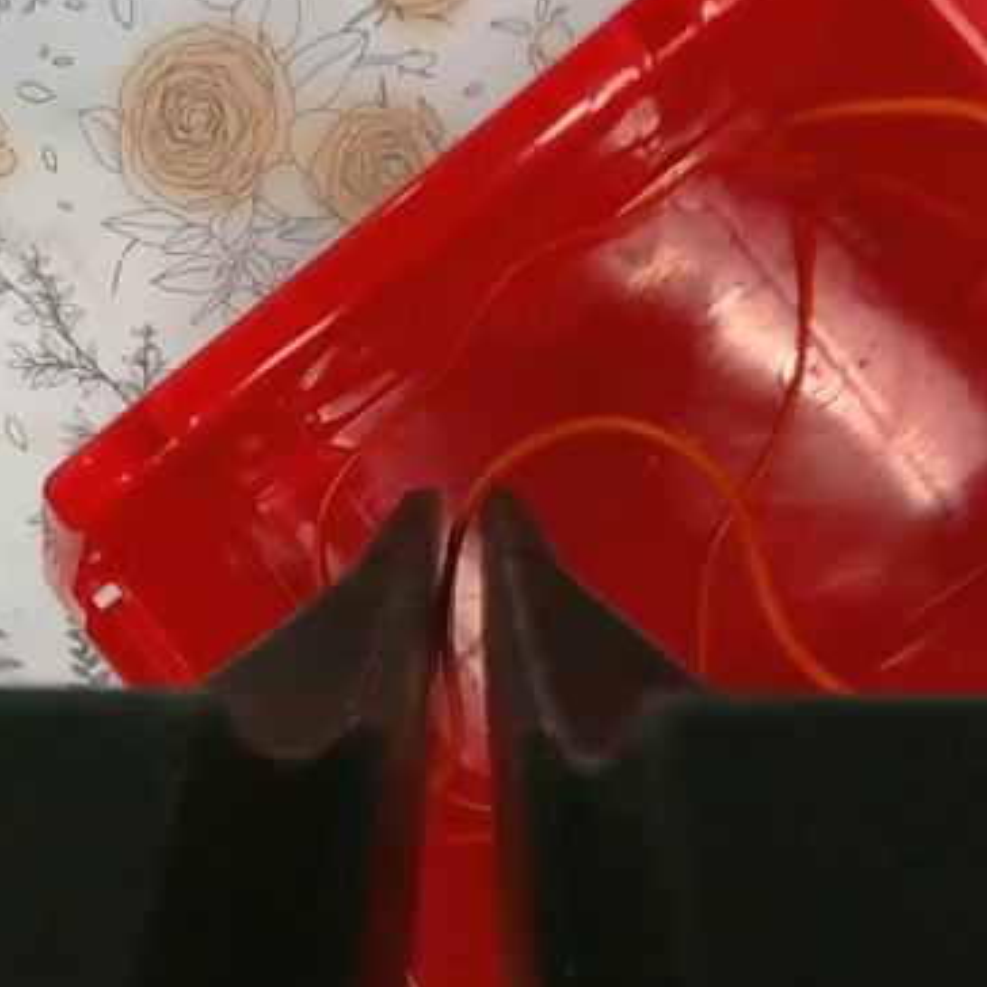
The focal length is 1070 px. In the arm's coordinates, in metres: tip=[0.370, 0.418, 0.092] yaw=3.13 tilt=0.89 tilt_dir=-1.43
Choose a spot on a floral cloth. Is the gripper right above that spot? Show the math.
Floral cloth: at (20, 31)
Spot straight below the gripper: (527, 477)
Offset right in the image ~ -0.113 m
Offset up in the image ~ 0.097 m
Image right, in the arm's axes = (cos(yaw), sin(yaw)) = (cos(3.13), sin(3.13)) = (-1.000, 0.012)
Image up, in the arm's axes = (-sin(yaw), cos(yaw)) = (-0.012, -1.000)
Move = offset right * image right + offset up * image up = -0.113 * (-1.000, 0.012) + 0.097 * (-0.012, -1.000) = (0.112, -0.098) m
Goal = tip + move = (0.370, 0.418) + (0.112, -0.098) = (0.482, 0.320) m
Distance to move = sqrt(0.112**2 + (-0.098)**2) = 0.149 m
Lined up (within 0.02 m)? 0.149 >= 0.02, so no
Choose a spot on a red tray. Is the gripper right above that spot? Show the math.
Red tray: at (953, 505)
Spot straight below the gripper: (527, 477)
Offset right in the image ~ 0.081 m
Offset up in the image ~ -0.004 m
Image right, in the arm's axes = (cos(yaw), sin(yaw)) = (cos(3.13), sin(3.13)) = (-1.000, 0.012)
Image up, in the arm's axes = (-sin(yaw), cos(yaw)) = (-0.012, -1.000)
Move = offset right * image right + offset up * image up = 0.081 * (-1.000, 0.012) + (-0.004) * (-0.012, -1.000) = (-0.081, 0.005) m
Goal = tip + move = (0.370, 0.418) + (-0.081, 0.005) = (0.289, 0.423) m
Distance to move = sqrt((-0.081)**2 + 0.005**2) = 0.081 m
Lined up (within 0.02 m)? 0.081 >= 0.02, so no
